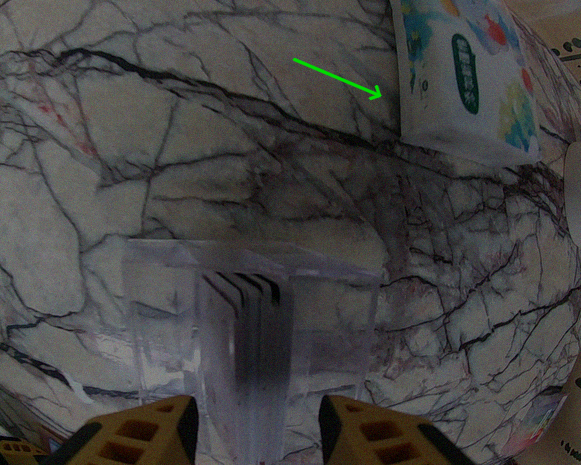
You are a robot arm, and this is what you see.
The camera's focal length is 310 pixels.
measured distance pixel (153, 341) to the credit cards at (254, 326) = 0.102 meters
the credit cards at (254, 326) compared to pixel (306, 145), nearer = the credit cards at (254, 326)
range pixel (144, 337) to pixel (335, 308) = 0.115 meters
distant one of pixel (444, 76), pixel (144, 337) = pixel (144, 337)
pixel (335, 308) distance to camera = 0.170 meters
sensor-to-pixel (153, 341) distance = 0.167 meters
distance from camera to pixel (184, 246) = 0.161 meters
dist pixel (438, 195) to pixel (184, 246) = 0.156 meters
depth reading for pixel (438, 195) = 0.167 meters
